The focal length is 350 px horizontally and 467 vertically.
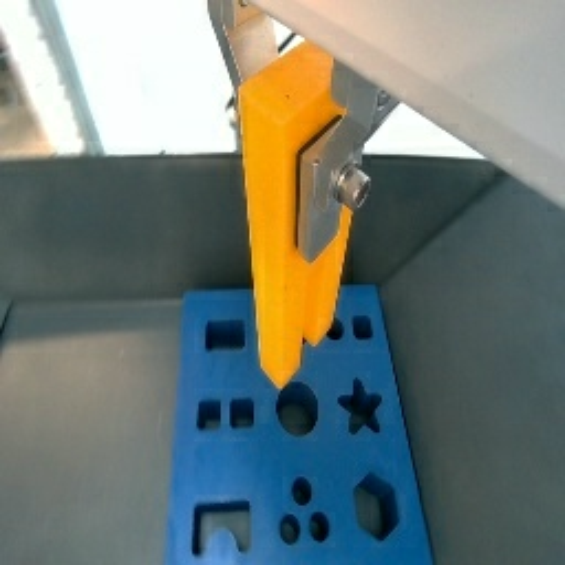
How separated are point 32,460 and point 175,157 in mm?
284

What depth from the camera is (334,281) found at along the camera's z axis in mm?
199

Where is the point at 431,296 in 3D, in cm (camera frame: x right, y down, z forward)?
(18.7, 1.3, 41.2)

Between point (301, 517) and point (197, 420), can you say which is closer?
point (301, 517)

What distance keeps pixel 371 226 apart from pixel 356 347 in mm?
117

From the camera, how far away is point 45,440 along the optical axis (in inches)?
14.57

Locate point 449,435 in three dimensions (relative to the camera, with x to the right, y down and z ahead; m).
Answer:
(0.180, 0.120, 0.355)

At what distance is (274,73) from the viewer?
11.8 centimetres

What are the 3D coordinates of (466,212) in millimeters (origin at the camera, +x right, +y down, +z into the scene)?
(227, -62, 407)

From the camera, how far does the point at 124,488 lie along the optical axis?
13.94 inches

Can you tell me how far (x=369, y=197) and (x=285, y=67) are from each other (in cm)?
30.1

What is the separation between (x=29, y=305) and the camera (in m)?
0.437

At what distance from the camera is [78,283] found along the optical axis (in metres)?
0.427

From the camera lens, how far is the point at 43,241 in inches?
15.46

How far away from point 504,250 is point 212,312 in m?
0.321

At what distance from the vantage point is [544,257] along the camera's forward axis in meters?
0.335

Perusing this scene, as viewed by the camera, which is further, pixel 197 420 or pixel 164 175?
pixel 164 175

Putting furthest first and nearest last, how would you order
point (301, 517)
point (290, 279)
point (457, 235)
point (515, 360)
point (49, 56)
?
point (457, 235), point (49, 56), point (515, 360), point (301, 517), point (290, 279)

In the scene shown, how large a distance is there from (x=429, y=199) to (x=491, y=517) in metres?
0.254

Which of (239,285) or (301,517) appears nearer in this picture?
(301,517)

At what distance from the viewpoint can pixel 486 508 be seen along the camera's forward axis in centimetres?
31.4

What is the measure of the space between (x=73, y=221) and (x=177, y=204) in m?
0.117

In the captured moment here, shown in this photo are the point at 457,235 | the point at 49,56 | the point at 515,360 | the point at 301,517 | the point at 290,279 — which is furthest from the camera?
the point at 457,235
